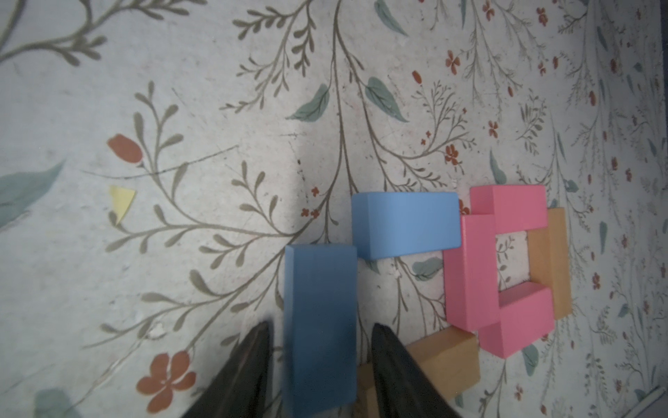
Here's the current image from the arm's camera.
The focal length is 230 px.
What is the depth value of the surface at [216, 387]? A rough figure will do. Maybe 0.06m.
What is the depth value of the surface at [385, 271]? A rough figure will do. Maybe 0.13m.
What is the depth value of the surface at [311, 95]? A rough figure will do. Maybe 0.11m.
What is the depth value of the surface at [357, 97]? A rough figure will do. Maybe 0.12m.
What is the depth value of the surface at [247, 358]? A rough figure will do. Maybe 0.07m.
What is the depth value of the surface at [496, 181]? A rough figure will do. Maybe 0.17m.
